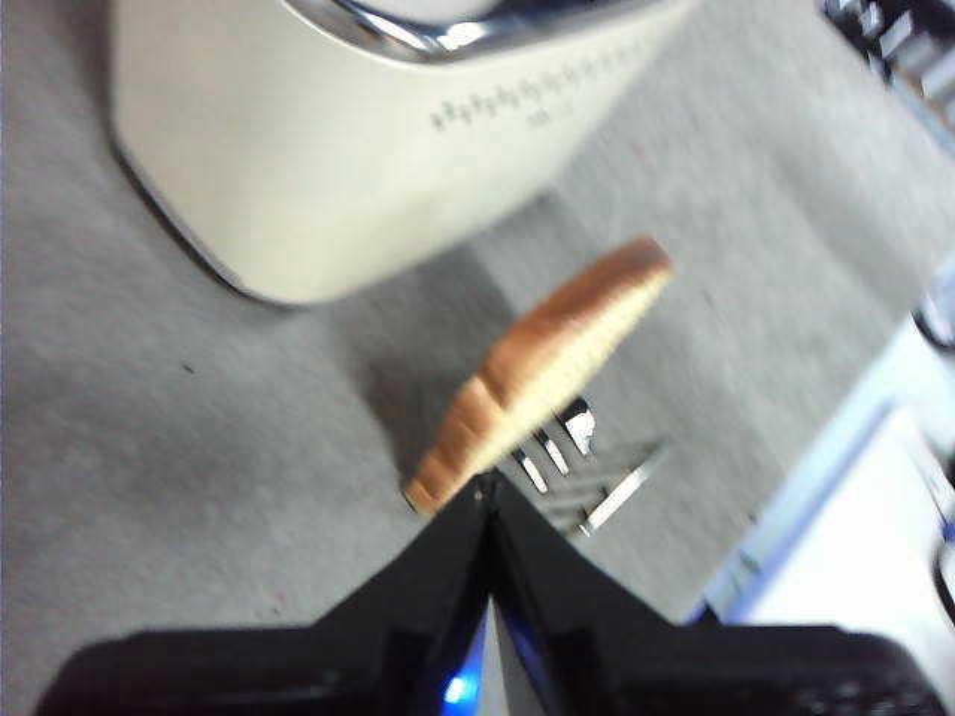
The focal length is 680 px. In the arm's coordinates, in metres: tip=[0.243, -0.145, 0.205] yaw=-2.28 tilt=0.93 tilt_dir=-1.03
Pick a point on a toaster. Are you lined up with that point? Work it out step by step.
Toaster: pixel (329, 149)
Spot straight below the gripper: (309, 644)
Gap right in the image ≈ -0.032 m (measured in the arm's xy plane; from this camera angle, the point appears right of the landing spot)
Gap up in the image ≈ 0.141 m
Image right, in the arm's axes = (cos(yaw), sin(yaw)) = (cos(-2.28), sin(-2.28)) = (-0.651, -0.759)
Image up, in the arm's axes = (-sin(yaw), cos(yaw)) = (0.759, -0.651)
Move = gap right * image right + gap up * image up = -0.032 * (-0.651, -0.759) + 0.141 * (0.759, -0.651) = (0.128, -0.068) m
Goal = tip + move = (0.243, -0.145) + (0.128, -0.068) = (0.371, -0.213) m
Distance to move = sqrt(0.128^2 + (-0.068)^2) = 0.145 m
Lined up (within 0.02 m)? 0.145 >= 0.02, so no
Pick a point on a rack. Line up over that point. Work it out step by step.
Rack: pixel (597, 479)
Spot straight below the gripper: (309, 644)
Gap right in the image ≈ 0.150 m
Gap up in the image ≈ 0.091 m
Image right, in the arm's axes = (cos(yaw), sin(yaw)) = (cos(-2.28), sin(-2.28)) = (-0.651, -0.759)
Image up, in the arm's axes = (-sin(yaw), cos(yaw)) = (0.759, -0.651)
Move = gap right * image right + gap up * image up = 0.150 * (-0.651, -0.759) + 0.091 * (0.759, -0.651) = (-0.029, -0.173) m
Goal = tip + move = (0.243, -0.145) + (-0.029, -0.173) = (0.214, -0.318) m
Distance to move = sqrt((-0.029)^2 + (-0.173)^2) = 0.175 m
Already lined up (within 0.02 m)? 0.175 >= 0.02, so no
